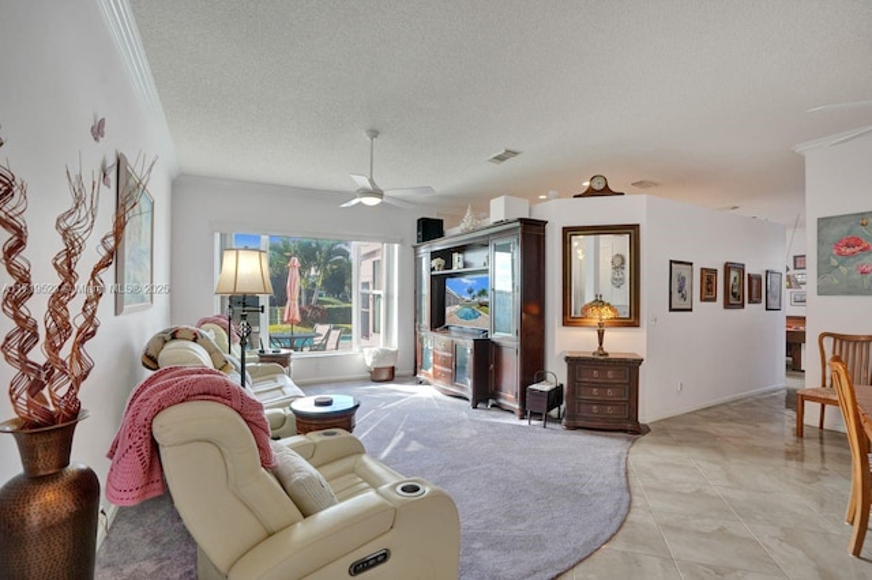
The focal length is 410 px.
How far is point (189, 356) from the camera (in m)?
2.488
